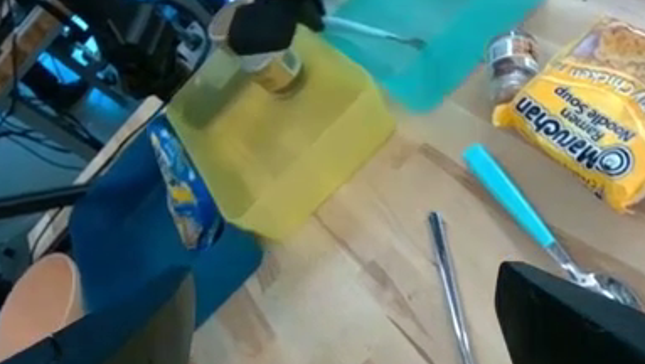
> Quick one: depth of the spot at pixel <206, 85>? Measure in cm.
70.0 centimetres
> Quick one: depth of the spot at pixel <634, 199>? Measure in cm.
34.3 centimetres
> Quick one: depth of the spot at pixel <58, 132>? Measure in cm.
168.9 centimetres
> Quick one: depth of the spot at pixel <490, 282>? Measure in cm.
40.3 centimetres
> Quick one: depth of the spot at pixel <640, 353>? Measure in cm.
7.3 centimetres
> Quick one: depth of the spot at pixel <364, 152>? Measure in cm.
52.0 centimetres
